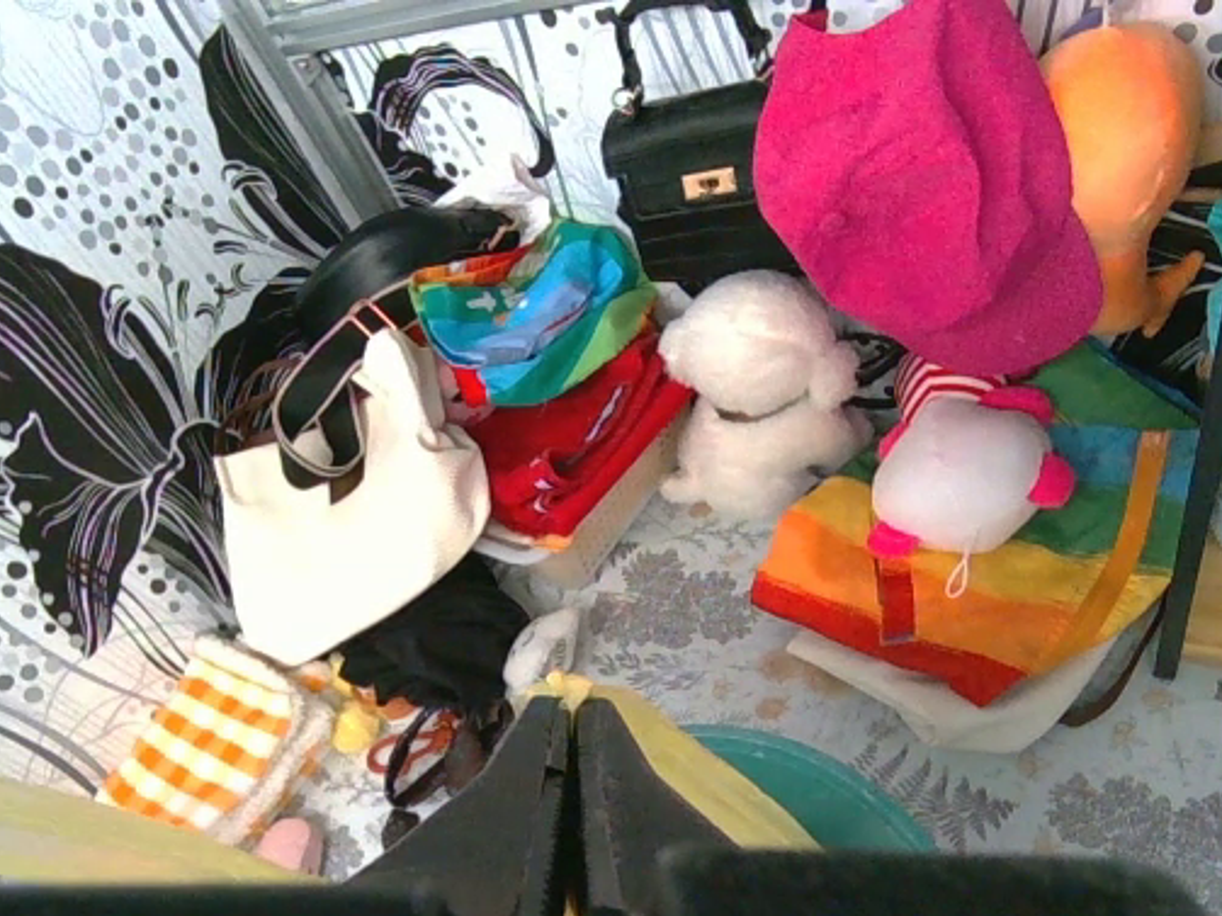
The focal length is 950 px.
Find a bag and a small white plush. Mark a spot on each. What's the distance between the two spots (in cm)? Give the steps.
Bag: pixel (329, 557), depth: about 84.7 cm
Small white plush: pixel (754, 346), depth: about 68.6 cm
Offset across the image: about 37.9 cm
Depth offset = 84.7 - 68.6 = 16.1 cm
Straight-line distance = sqrt(offset across the image^2 + depth offset^2) = sqrt(37.9^2 + 16.1^2) = 41.2 cm
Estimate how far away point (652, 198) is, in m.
0.688
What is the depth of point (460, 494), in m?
0.762
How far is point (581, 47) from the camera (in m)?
0.709
